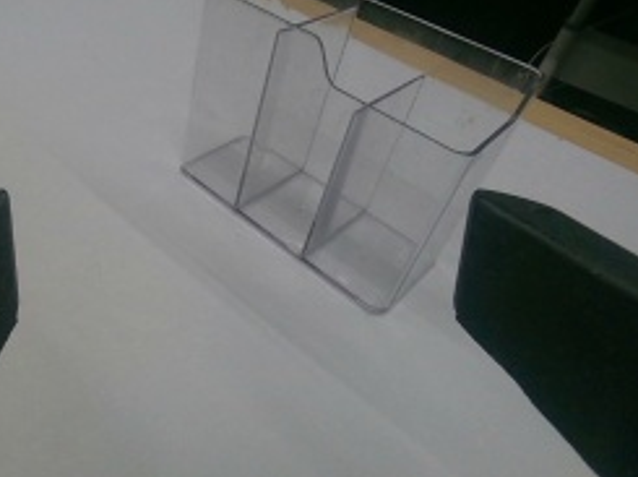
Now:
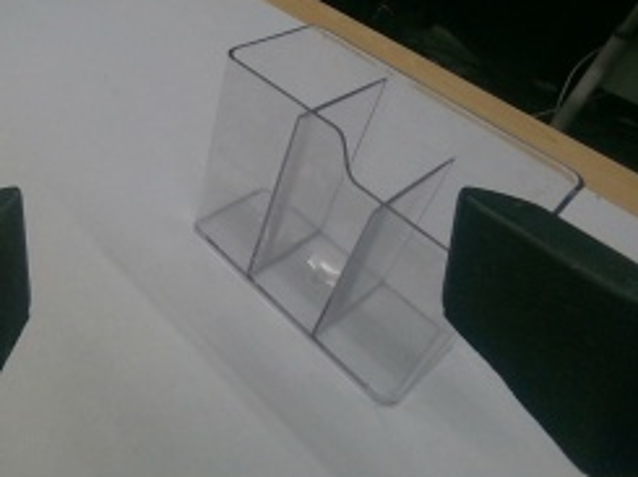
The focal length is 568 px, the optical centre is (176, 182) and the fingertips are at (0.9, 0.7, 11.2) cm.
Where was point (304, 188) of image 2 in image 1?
[284, 126]
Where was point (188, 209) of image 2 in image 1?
[173, 155]
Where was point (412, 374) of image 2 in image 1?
[399, 286]
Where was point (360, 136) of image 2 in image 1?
[341, 51]
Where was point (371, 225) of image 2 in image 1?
[353, 125]
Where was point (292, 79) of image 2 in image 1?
[273, 1]
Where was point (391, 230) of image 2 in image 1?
[376, 130]
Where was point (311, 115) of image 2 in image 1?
[292, 29]
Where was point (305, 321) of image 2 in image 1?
[294, 246]
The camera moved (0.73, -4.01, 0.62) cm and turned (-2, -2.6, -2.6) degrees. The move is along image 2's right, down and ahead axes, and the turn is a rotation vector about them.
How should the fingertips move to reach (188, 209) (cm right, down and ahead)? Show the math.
Match in image 1: (173, 155)
Lens distortion: small
Without the rotation = (173, 155) rotated by (2, 2.6, 2.6) degrees = (200, 136)
Disparity in y = 136 - 209 = -73 px
Pixels from centre = 136 - 182 = -46 px
Depth = (focal length * move down - pixels from centre * move ahead) / disparity = (568 * (-4.01) - (-46) * 0.62) / (-73) = (-2277.68 - (-28.52)) / (-73) = -2249.16 / (-73) = 30.8 cm
Right of the camera = (x - centre x) * depth / focal length = (188 - 176) * 30.8 / 568 = 0.7 cm
Down from the camera = (y - centre y) * depth / focal length = (209 - 182) * 30.8 / 568 = 1.5 cm
From the fingertips = (right, down, depth) - fingertips = (0.7, 1.5, 30.8) - (0.9, 0.7, 11.2) = (-0.2, 0.8, 19.6) cm
Between the fingers? no
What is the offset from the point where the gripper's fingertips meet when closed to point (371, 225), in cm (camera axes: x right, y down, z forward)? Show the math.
Match in image 1: (353, 125)
Lens distortion: small
Without the rotation = (353, 125) rotated by (2, 2.6, 2.6) degrees = (385, 113)
Disparity in y = 113 - 225 = -112 px
Pixels from centre = 113 - 182 = -69 px
Depth = (focal length * move down - pixels from centre * move ahead) / disparity = (568 * (-4.01) - (-69) * 0.62) / (-112) = (-2277.68 - (-42.78)) / (-112) = -2234.9 / (-112) = 20.0 cm
Right of the camera = (x - centre x) * depth / focal length = (371 - 176) * 20.0 / 568 = 6.9 cm
Down from the camera = (y - centre y) * depth / focal length = (225 - 182) * 20.0 / 568 = 1.5 cm
From the fingertips = (right, down, depth) - fingertips = (6.9, 1.5, 20.0) - (0.9, 0.7, 11.2) = (6.0, 0.8, 8.8) cm
Between the fingers? no
